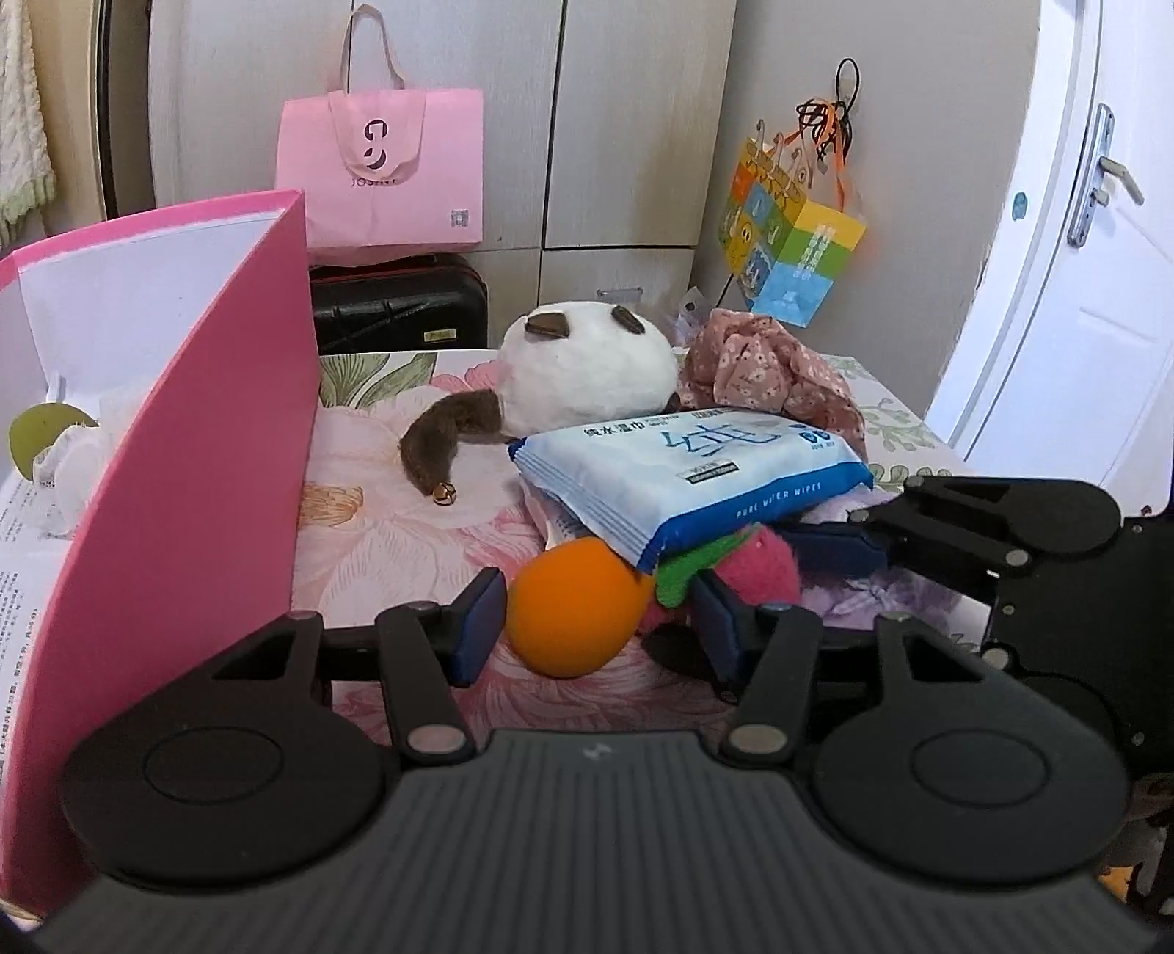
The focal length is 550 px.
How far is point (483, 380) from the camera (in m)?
0.296
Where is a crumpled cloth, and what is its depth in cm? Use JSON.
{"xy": [771, 375], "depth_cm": 22.1}
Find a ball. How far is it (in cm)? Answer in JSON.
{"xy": [569, 613], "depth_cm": 14.4}
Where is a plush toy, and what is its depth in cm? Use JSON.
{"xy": [588, 379], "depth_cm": 22.4}
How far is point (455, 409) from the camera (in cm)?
23.4
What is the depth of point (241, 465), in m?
0.130
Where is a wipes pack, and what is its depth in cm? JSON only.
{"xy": [690, 478], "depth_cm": 16.1}
